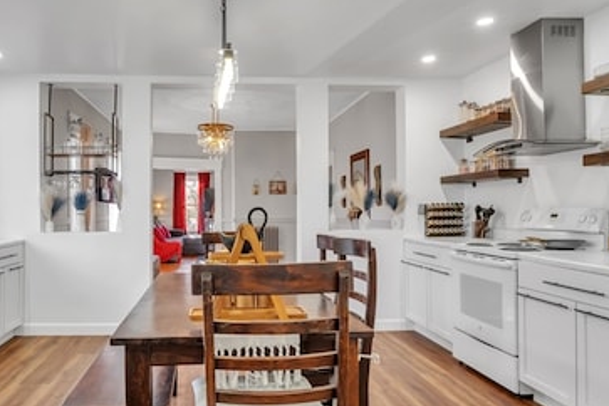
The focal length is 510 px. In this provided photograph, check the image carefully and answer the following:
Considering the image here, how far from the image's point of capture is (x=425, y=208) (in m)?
5.06

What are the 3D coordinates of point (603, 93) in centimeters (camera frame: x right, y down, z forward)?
(174, -64, 342)

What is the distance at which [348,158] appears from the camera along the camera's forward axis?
26.2 feet

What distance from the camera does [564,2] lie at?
359 centimetres

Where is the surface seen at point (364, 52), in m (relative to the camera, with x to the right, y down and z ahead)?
(0.46, -1.22, 4.40)

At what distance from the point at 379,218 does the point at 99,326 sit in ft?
9.98

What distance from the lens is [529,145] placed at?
392 centimetres

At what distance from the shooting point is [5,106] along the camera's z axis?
4.47 metres

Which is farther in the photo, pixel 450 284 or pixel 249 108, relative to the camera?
pixel 249 108

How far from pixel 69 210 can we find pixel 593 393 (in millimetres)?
4349

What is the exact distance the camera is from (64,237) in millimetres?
4520

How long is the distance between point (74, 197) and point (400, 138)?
330cm

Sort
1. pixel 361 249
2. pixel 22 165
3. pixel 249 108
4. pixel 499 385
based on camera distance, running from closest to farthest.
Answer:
pixel 361 249 → pixel 499 385 → pixel 22 165 → pixel 249 108

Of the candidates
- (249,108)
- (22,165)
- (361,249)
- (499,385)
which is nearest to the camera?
(361,249)

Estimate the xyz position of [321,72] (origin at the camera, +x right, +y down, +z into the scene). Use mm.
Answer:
(125, -1209, 4962)

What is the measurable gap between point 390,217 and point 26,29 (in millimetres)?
3746

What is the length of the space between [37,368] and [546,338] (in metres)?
3.40

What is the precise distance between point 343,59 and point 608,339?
2883 millimetres

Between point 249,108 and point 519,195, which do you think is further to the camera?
point 249,108

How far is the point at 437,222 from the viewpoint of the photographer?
502 cm

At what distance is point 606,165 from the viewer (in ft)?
10.9

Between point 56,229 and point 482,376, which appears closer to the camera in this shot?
point 482,376

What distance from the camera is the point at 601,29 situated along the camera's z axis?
3764 mm
